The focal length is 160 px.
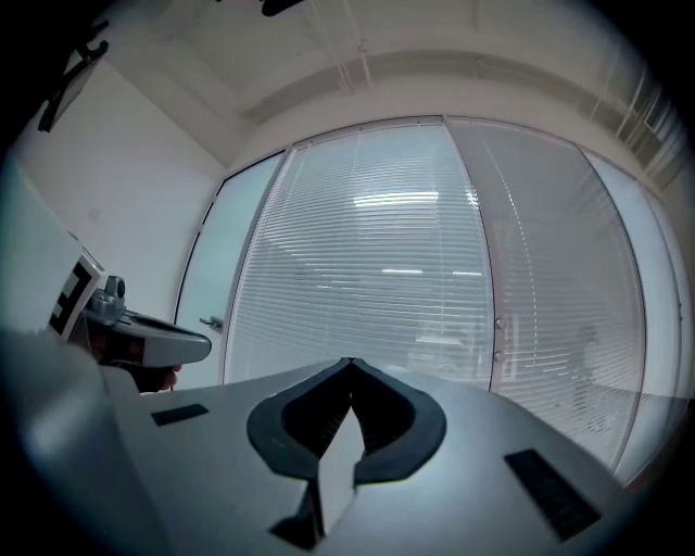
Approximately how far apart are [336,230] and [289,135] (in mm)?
1237

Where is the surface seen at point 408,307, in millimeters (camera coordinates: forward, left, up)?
(467, -178, -97)

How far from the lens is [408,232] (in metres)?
0.534

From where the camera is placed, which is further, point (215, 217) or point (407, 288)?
point (215, 217)

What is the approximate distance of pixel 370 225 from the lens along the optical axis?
59.2 centimetres

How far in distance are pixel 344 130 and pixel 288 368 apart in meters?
1.356

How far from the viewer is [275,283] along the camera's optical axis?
664 mm

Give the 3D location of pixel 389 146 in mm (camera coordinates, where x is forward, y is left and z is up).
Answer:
(699, -206, 663)

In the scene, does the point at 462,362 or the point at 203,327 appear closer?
the point at 462,362

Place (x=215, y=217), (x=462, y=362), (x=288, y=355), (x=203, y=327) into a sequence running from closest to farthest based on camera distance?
1. (x=462, y=362)
2. (x=288, y=355)
3. (x=203, y=327)
4. (x=215, y=217)

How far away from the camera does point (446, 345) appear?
398mm

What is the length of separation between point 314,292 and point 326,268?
0.098 m

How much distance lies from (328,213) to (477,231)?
1.885ft

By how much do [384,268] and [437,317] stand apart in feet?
0.719

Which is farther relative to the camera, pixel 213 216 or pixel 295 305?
pixel 213 216

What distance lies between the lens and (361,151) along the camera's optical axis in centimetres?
75.0

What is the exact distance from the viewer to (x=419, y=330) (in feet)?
1.432

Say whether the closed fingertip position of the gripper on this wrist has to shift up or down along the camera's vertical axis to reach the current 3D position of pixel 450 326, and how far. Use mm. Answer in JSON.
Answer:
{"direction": "down", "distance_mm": 91}

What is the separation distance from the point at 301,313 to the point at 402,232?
46.0 centimetres

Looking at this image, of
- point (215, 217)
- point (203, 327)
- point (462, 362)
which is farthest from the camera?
point (215, 217)

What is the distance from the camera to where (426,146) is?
62.6cm

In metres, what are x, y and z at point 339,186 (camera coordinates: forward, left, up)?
(0.713, 0.045, 0.419)

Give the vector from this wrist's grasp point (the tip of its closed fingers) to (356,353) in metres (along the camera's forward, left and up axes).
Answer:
(0.366, -0.031, -0.186)

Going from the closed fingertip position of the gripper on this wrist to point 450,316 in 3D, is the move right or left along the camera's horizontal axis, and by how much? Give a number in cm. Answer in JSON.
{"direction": "right", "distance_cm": 29.6}

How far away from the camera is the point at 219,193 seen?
4.229ft

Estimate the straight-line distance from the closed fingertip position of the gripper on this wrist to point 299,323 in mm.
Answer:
510

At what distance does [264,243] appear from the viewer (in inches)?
30.17
